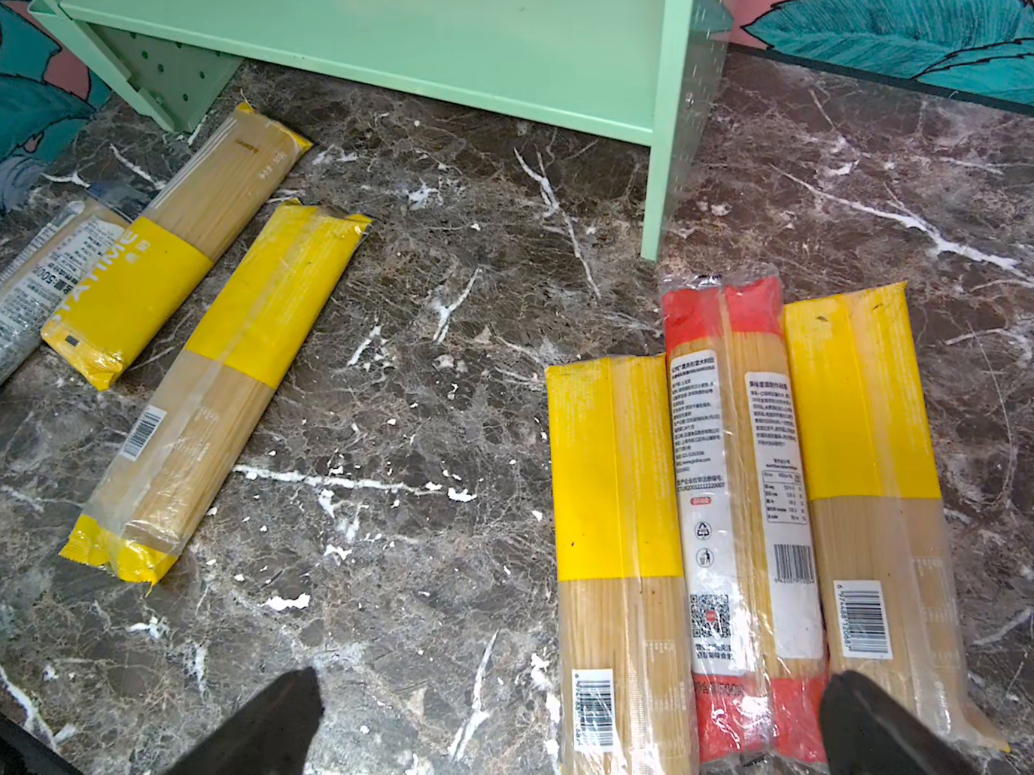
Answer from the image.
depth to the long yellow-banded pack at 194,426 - 36.9 centimeters
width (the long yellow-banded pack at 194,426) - 7.9 centimeters
